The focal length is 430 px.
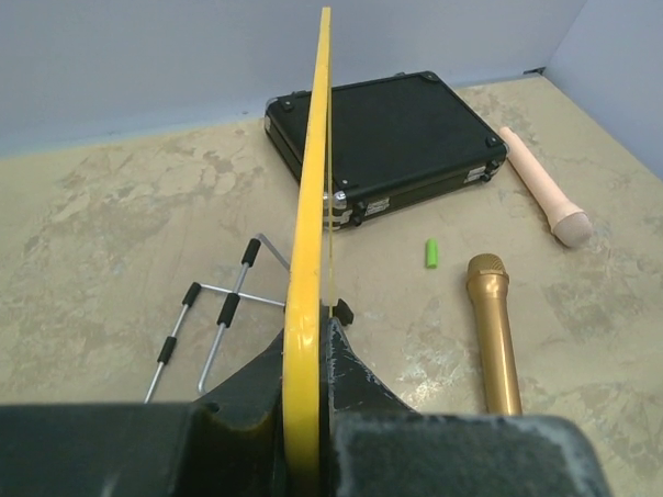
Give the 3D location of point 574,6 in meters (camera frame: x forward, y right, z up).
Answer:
(0.806, 0.466, 0.464)

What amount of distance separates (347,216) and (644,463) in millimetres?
412

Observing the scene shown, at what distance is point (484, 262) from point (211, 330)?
1.034 ft

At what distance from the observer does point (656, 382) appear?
1.605ft

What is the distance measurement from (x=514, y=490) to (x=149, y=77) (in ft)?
2.066

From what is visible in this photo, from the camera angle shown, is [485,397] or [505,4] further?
[505,4]

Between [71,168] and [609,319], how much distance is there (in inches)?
27.72

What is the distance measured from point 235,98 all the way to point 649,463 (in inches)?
26.87

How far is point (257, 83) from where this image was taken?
2.084ft

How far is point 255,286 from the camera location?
18.86 inches

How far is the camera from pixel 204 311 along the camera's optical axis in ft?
1.483

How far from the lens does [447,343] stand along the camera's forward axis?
1.559ft

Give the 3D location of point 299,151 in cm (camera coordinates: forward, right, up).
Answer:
(54.0, -4.1, 12.1)

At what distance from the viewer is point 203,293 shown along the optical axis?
464mm

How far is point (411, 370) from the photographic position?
450 mm

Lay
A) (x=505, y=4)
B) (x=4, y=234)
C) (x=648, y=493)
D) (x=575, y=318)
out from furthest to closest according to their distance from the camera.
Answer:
(x=505, y=4), (x=575, y=318), (x=4, y=234), (x=648, y=493)

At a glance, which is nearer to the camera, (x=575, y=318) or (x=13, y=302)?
(x=13, y=302)

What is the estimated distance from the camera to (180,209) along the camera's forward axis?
525mm

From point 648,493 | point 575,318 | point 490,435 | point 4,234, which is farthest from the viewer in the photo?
point 575,318

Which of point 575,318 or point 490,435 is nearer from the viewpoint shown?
point 490,435

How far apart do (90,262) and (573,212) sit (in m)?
0.602

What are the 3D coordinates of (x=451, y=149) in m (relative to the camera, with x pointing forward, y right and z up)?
(0.583, 0.165, 0.135)

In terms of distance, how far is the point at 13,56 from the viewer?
0.474 meters
